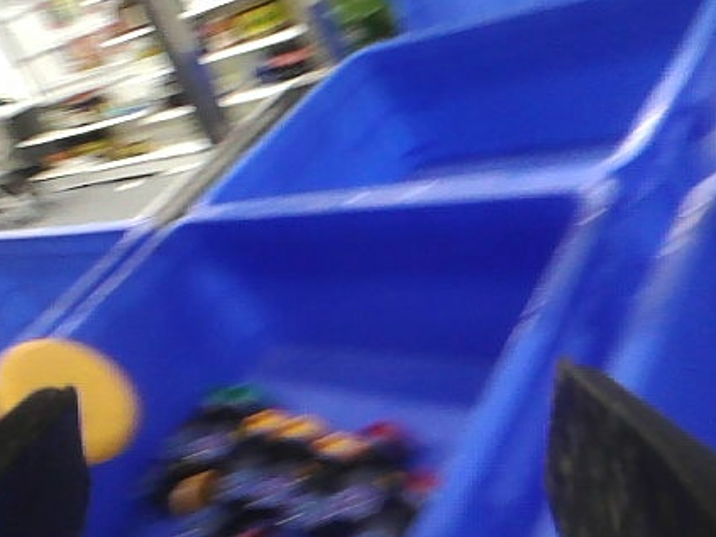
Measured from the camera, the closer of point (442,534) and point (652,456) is point (652,456).
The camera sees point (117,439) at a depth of 22 cm.
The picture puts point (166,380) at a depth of 74 cm.
